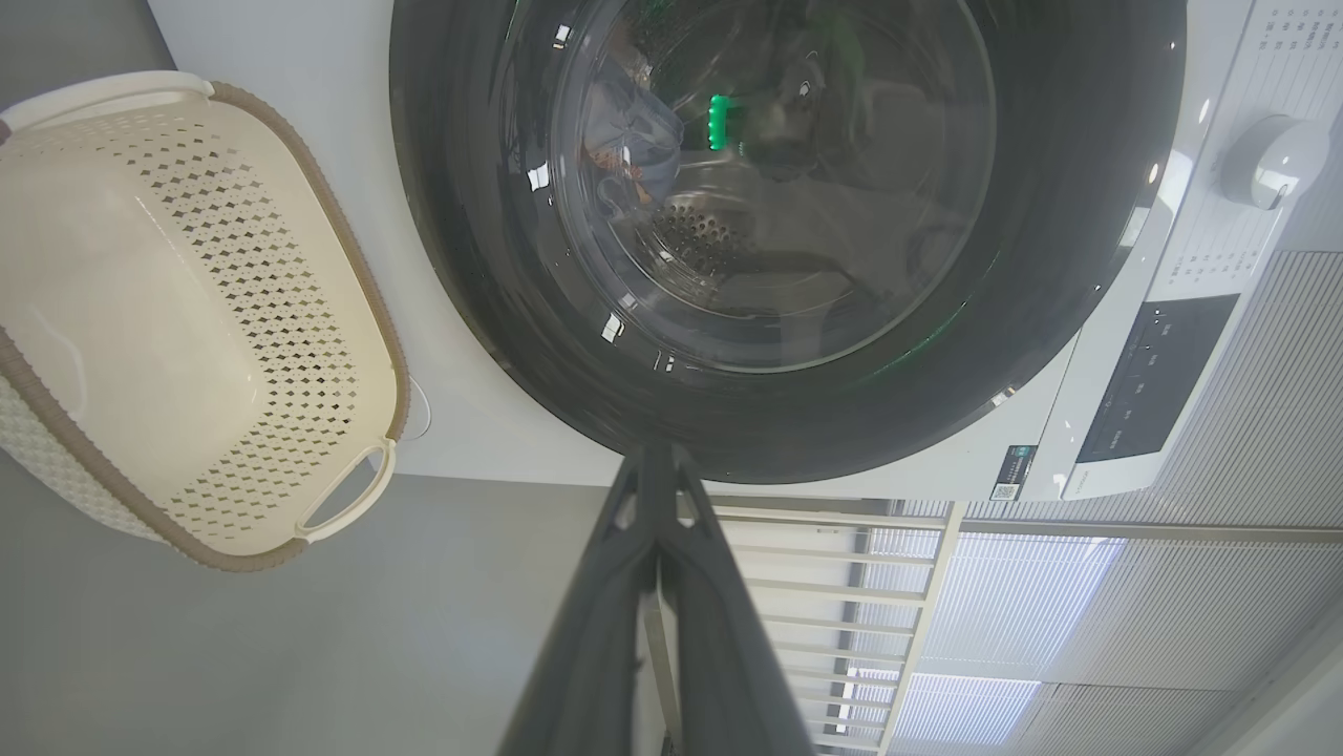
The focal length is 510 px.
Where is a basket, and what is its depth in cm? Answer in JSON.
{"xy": [203, 365], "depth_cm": 41.6}
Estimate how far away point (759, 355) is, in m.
0.40
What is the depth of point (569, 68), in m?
0.33
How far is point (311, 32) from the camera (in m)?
0.33
